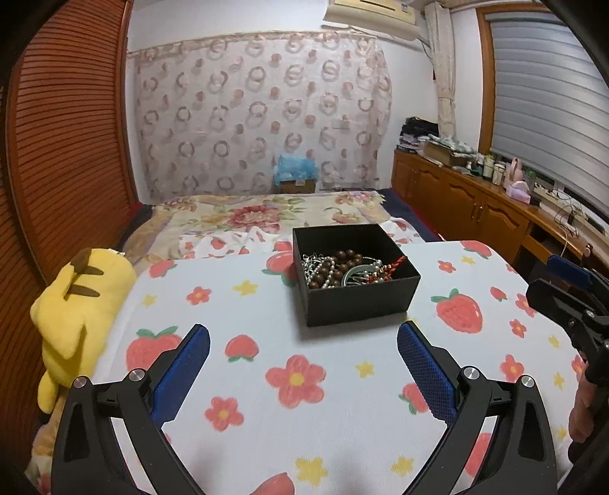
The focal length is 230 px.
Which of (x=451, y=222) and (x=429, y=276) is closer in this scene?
(x=429, y=276)

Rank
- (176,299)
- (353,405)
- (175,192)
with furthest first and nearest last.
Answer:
(175,192) > (176,299) > (353,405)

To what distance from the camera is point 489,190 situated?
1056 mm

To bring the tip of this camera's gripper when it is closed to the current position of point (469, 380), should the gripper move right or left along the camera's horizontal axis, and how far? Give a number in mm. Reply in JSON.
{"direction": "right", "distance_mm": 56}

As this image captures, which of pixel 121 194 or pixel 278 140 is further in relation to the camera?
pixel 278 140

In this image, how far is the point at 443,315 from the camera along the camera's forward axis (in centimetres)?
25.9

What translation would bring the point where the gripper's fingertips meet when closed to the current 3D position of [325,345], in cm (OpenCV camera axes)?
(2.2, 5.5, 10.2)

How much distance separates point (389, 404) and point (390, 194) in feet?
4.746

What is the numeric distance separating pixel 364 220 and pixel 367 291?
973mm

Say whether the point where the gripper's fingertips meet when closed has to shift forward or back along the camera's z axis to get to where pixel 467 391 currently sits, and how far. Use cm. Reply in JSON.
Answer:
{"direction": "back", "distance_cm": 7.7}

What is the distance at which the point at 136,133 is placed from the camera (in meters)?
1.479

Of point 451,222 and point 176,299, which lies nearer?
point 176,299

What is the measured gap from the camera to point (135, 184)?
5.534ft

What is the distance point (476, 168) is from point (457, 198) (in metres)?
0.391

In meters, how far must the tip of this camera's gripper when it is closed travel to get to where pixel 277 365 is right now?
0.110

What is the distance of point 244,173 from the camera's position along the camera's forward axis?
1949mm

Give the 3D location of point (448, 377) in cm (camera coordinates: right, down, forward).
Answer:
(5.0, 4.1, 6.3)

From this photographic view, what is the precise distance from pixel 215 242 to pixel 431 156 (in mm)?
1716

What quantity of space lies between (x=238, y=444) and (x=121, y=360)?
169 mm

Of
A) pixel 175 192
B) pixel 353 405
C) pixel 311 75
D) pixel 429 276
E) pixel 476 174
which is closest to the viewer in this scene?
pixel 353 405

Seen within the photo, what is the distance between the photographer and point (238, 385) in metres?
0.191

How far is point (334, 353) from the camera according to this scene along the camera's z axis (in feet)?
0.735

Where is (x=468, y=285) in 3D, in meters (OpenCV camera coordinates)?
(0.260, 0.041, 0.304)

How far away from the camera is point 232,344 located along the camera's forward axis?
230 millimetres

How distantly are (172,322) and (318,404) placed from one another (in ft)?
0.636

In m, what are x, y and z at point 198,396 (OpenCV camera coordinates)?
(-0.099, 0.129, 0.176)

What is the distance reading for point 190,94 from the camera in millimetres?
1435
